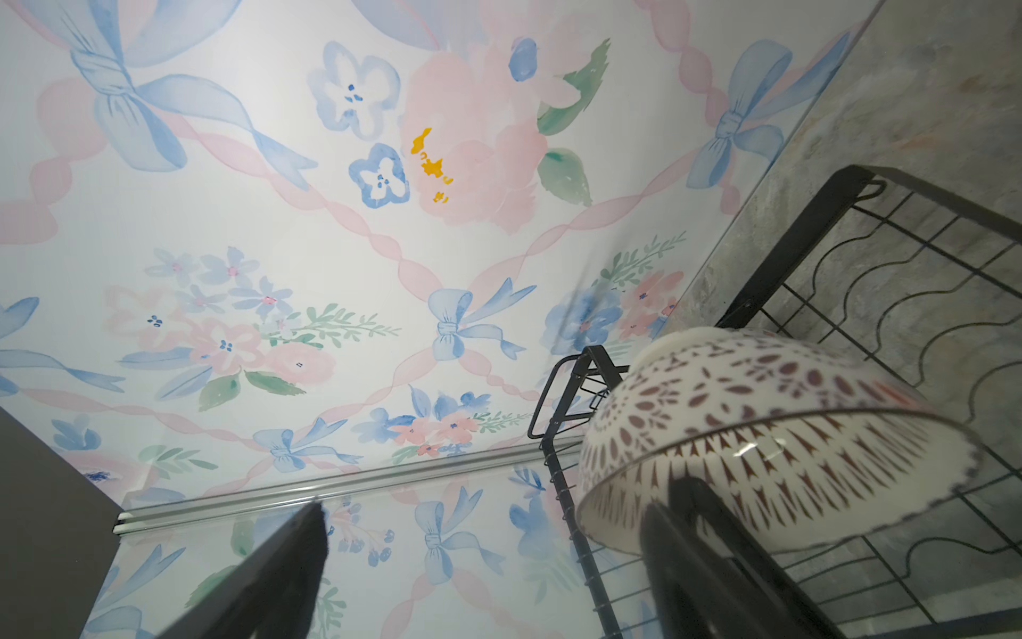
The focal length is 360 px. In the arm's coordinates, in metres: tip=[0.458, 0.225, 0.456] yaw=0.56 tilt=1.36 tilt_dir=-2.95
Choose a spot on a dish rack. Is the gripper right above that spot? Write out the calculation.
Dish rack: pixel (892, 243)
Spot straight below the gripper: (903, 455)
Offset right in the picture ≈ -0.142 m
Offset up in the picture ≈ 0.089 m
Picture right, in the arm's axes = (cos(yaw), sin(yaw)) = (cos(0.56), sin(0.56)) = (0.847, 0.531)
Picture up, in the arm's axes = (-sin(yaw), cos(yaw)) = (-0.531, 0.847)
Move = offset right · picture right + offset up · picture up = -0.142 · (0.847, 0.531) + 0.089 · (-0.531, 0.847) = (-0.168, 0.000) m
Goal = tip + move = (0.458, 0.225) + (-0.168, 0.000) = (0.290, 0.225) m
Length of the move = √((-0.168)² + 0.000²) = 0.168 m
Lined up (within 0.02 m)? 0.168 ≥ 0.02, so no
